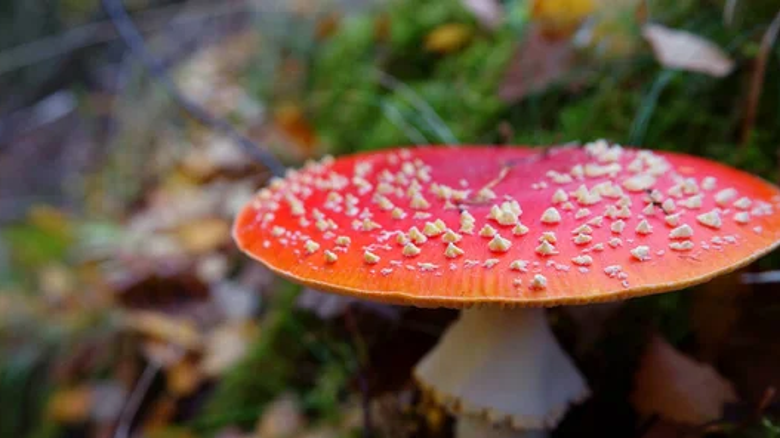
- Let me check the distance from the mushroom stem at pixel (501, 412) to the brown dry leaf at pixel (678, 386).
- About 46mm apart.
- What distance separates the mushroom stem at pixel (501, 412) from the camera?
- I'd estimate 194mm.
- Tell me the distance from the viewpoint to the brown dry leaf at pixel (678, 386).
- Estimated at 197mm.
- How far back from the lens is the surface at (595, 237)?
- 152mm, roughly.
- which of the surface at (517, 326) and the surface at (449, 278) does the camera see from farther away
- I'd go with the surface at (517, 326).
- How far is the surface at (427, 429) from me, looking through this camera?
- Its depth is about 239mm.
